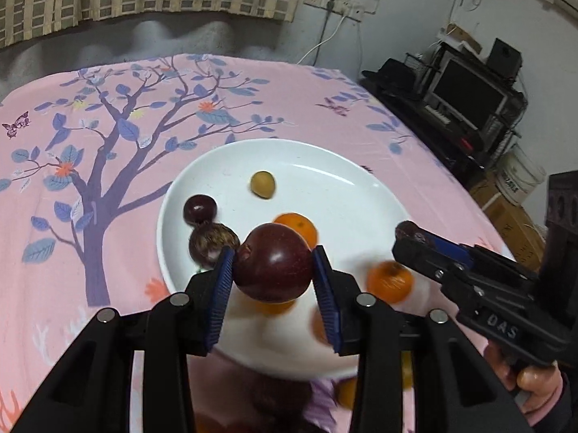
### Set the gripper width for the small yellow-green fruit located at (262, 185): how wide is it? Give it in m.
0.027

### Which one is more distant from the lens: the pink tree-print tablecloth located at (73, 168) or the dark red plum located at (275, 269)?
pink tree-print tablecloth

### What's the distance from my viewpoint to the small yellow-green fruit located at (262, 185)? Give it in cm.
25.2

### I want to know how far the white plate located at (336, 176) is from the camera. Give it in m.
0.301

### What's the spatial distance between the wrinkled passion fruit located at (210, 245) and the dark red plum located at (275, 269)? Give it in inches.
3.7

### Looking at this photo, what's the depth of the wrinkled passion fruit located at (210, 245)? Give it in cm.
18.2

